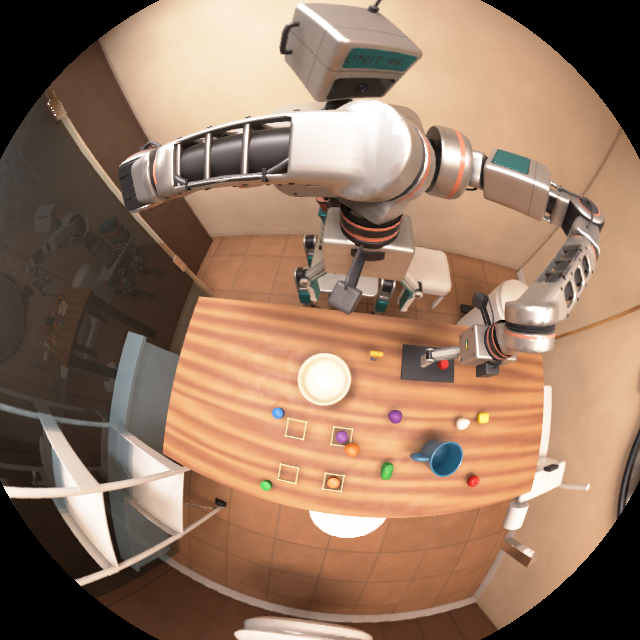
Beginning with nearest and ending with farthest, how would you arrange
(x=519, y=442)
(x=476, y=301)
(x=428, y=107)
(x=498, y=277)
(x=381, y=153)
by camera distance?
1. (x=381, y=153)
2. (x=476, y=301)
3. (x=519, y=442)
4. (x=428, y=107)
5. (x=498, y=277)

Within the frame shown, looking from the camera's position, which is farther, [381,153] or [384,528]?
[384,528]

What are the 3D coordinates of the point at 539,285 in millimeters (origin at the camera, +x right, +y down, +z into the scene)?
(312, -49, 190)

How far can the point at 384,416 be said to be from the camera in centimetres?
46.7

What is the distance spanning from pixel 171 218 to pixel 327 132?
1.762 metres

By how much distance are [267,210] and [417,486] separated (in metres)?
1.831

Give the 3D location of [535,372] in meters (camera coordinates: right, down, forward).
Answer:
(0.702, 0.171, 0.436)

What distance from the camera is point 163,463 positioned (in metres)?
0.655

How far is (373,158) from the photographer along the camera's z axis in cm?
11.0

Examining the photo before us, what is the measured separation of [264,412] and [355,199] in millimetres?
509

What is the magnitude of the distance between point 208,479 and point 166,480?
1.657ft

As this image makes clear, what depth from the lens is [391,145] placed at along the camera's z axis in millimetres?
98

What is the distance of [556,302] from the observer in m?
0.157

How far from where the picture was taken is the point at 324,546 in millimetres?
848

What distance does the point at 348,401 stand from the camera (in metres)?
0.491

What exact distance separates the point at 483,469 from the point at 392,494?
0.889 feet

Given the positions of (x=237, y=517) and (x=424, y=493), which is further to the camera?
(x=237, y=517)

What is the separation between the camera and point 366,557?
0.777 m

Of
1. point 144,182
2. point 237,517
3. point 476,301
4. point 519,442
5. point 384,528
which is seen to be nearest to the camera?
point 144,182

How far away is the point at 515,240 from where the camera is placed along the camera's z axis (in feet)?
3.818

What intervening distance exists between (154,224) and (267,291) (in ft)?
3.364

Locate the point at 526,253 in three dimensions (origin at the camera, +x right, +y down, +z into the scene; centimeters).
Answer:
(183.0, -58.9, 122.0)

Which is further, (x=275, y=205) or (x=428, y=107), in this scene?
(x=275, y=205)
